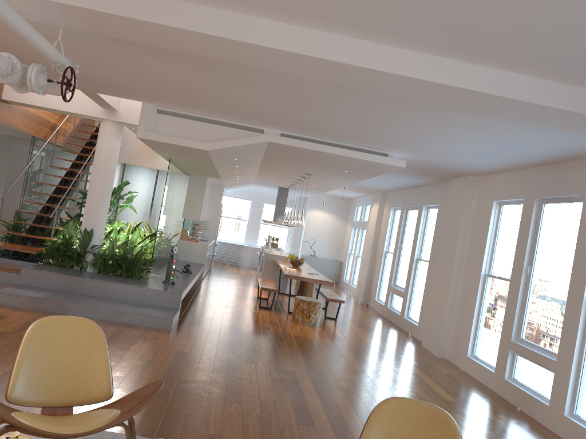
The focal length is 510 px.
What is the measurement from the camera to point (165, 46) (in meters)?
3.64

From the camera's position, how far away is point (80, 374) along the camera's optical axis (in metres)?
2.96

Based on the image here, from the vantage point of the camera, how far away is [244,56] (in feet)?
11.7

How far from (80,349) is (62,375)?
18 cm

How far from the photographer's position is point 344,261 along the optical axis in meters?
15.5

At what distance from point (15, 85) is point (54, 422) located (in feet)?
8.06

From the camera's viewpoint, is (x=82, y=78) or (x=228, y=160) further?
(x=228, y=160)

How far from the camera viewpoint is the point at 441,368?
672 centimetres

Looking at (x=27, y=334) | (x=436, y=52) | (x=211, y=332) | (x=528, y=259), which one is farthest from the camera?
(x=211, y=332)

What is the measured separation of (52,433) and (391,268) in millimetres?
8995

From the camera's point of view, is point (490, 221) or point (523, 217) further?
point (490, 221)

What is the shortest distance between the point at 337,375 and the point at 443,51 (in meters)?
3.60

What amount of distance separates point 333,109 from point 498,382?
3.75m

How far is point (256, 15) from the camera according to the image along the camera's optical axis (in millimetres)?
3240

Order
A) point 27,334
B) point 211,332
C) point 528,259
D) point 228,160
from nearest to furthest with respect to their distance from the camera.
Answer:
point 27,334, point 528,259, point 211,332, point 228,160

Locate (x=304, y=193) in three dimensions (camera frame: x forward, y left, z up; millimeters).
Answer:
(14625, -322, 750)

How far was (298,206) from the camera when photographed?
16.4 metres

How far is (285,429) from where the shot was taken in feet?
12.5

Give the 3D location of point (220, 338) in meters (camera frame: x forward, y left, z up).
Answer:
(6.28, 0.90, -1.47)

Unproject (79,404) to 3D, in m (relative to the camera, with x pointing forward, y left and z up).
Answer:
(2.90, 1.22, -1.06)

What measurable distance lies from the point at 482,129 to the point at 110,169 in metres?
5.15

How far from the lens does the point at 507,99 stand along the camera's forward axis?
3471mm

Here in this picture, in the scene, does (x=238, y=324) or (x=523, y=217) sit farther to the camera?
(x=238, y=324)
